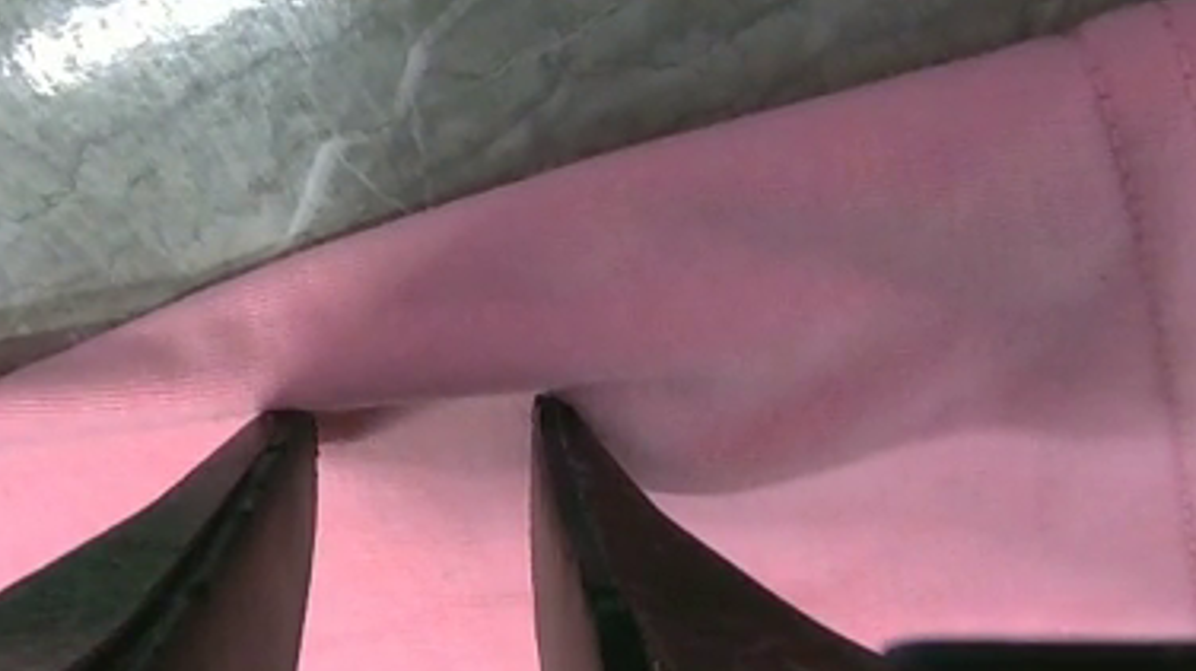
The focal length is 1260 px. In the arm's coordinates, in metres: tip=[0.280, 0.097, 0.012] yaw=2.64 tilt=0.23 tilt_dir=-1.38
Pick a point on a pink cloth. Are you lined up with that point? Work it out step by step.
Pink cloth: at (1035, 338)
Going straight down, the gripper lands at: (421, 423)
Gap right in the picture ≈ 0.065 m
Gap up in the picture ≈ 0.023 m
Picture right, in the arm's axes = (cos(yaw), sin(yaw)) = (cos(2.64), sin(2.64)) = (-0.877, 0.481)
Picture up, in the arm's axes = (-sin(yaw), cos(yaw)) = (-0.481, -0.877)
Move = gap right * picture right + gap up * picture up = 0.065 * (-0.877, 0.481) + 0.023 * (-0.481, -0.877) = (-0.068, 0.011) m
Goal = tip + move = (0.280, 0.097) + (-0.068, 0.011) = (0.212, 0.108) m
Length of the move = sqrt((-0.068)^2 + 0.011^2) = 0.069 m
Lined up (within 0.02 m)? 0.069 >= 0.02, so no
